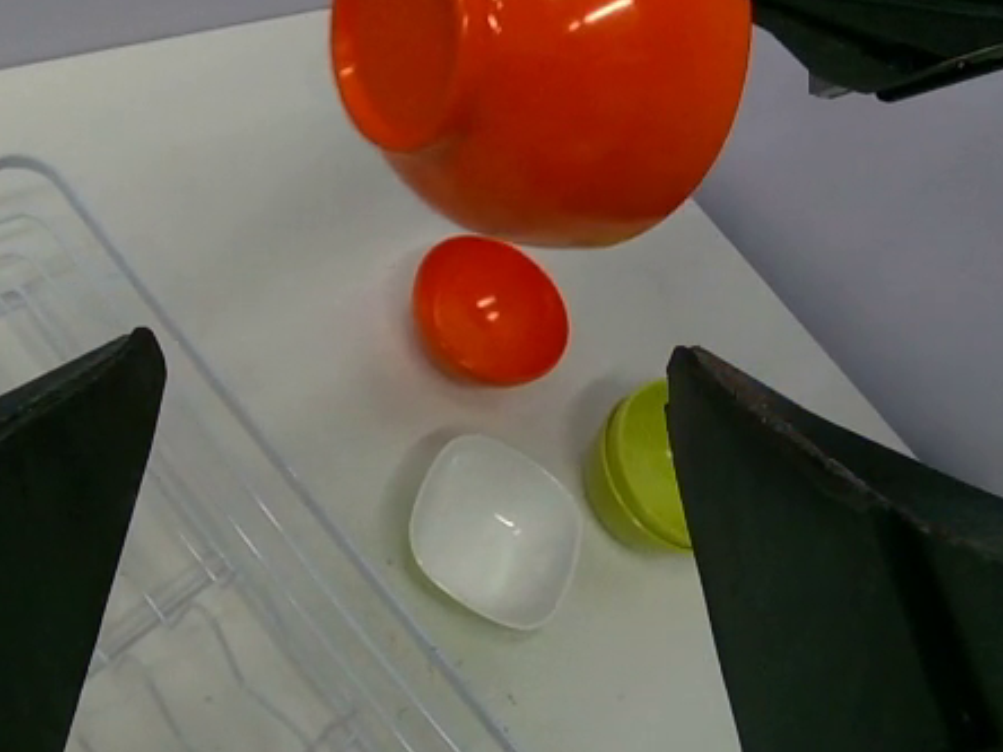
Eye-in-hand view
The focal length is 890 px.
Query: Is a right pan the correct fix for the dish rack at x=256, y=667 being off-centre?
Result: no
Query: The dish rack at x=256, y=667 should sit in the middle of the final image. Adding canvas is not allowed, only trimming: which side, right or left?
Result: right
